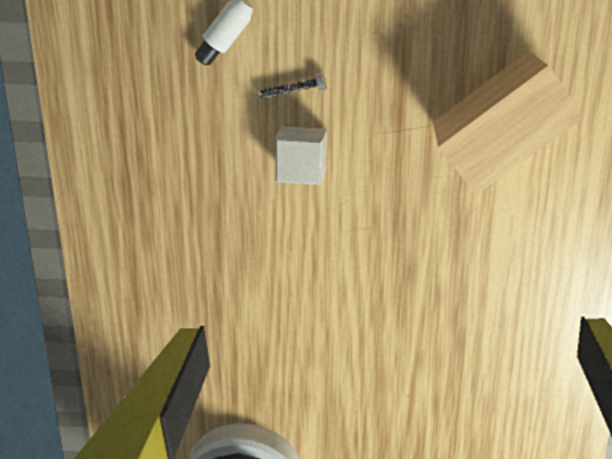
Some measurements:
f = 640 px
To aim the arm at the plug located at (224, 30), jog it 9.7 centimeters left and 4.6 centimeters up.
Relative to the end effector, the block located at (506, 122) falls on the right.
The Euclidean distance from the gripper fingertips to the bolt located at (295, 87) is 25.6 centimeters.
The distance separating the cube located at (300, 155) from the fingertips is 23.5 centimeters.
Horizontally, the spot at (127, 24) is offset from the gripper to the left.
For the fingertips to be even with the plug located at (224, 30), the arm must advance 24.3 centimeters.
